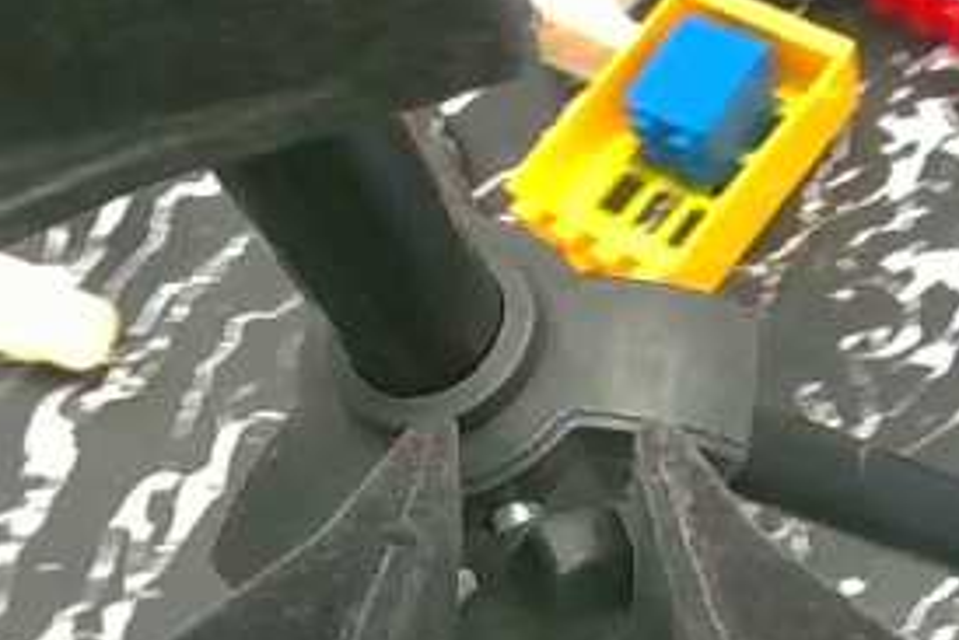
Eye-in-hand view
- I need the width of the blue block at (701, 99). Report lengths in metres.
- Around 0.043 m, I'd say.
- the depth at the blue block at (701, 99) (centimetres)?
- The camera is 42.8 cm from the blue block at (701, 99).
